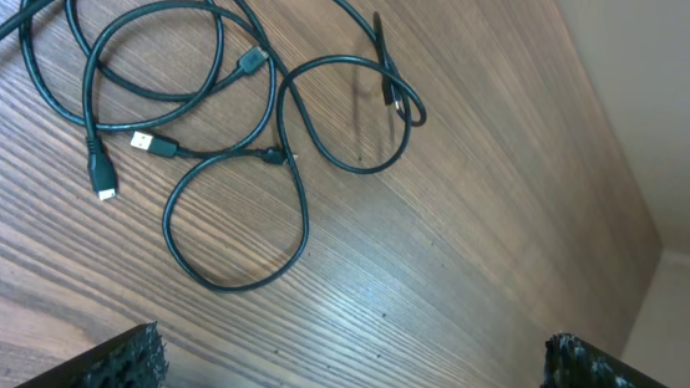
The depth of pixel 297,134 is 373 millimetres.
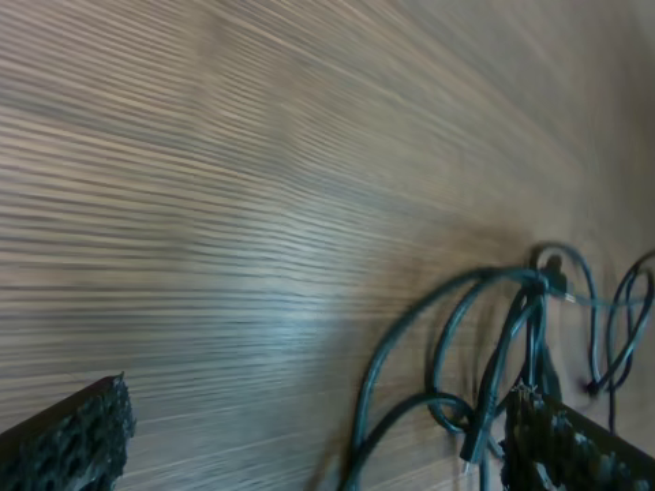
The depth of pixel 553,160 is 361 millimetres.
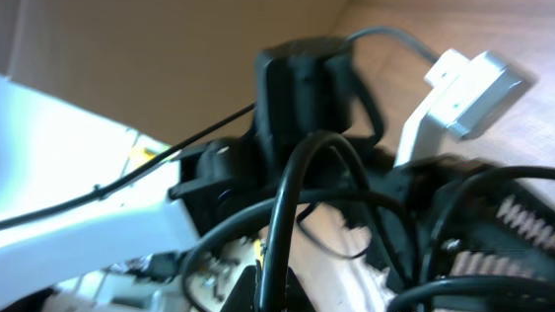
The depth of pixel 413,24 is 526 millimetres.
